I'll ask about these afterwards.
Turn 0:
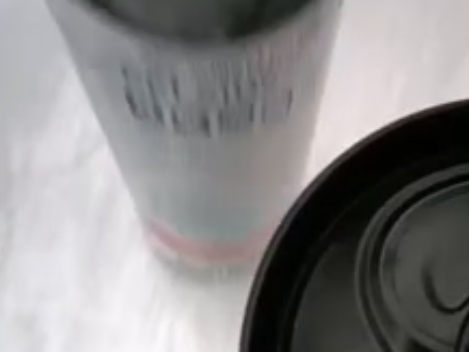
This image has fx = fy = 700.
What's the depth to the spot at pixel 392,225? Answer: 8.2 centimetres from the camera.
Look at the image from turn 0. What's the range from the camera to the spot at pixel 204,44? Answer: About 12.4 centimetres from the camera.
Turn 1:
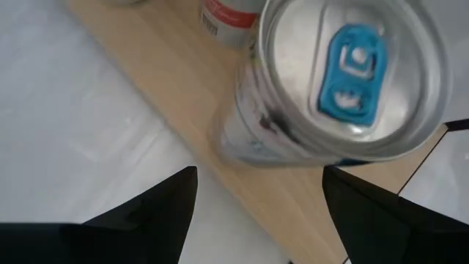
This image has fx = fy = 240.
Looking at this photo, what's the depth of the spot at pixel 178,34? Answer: 18.7 centimetres or so.
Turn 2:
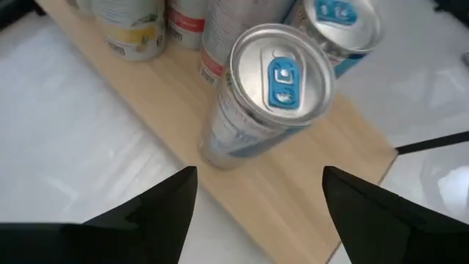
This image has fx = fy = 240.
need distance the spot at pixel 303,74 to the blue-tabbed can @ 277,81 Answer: Straight line: 1.5 centimetres.
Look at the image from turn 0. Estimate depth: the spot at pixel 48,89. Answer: 30.1 centimetres.
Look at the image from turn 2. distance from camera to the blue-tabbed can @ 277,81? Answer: 10.5 centimetres or so.
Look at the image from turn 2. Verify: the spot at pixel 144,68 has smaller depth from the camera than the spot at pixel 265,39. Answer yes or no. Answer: No
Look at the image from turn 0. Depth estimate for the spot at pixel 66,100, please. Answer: Close to 29.9 centimetres.
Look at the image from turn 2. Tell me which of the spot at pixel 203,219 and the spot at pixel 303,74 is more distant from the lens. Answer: The spot at pixel 203,219 is the more distant one.
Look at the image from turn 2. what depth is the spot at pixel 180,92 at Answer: Close to 23.3 centimetres.
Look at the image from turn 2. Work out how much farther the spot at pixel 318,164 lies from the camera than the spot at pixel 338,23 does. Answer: Around 12.6 centimetres deeper.
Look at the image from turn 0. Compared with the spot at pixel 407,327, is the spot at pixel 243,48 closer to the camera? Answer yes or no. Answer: No
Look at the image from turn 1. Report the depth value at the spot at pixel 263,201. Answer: It's about 18.0 centimetres away.
